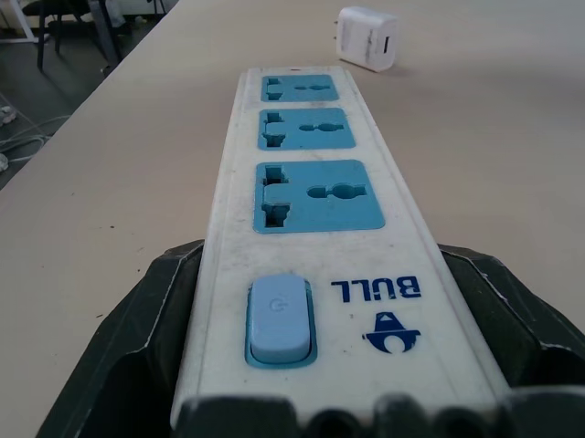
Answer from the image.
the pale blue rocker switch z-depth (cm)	6.4
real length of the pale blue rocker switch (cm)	1.6
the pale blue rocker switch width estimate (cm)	1.1
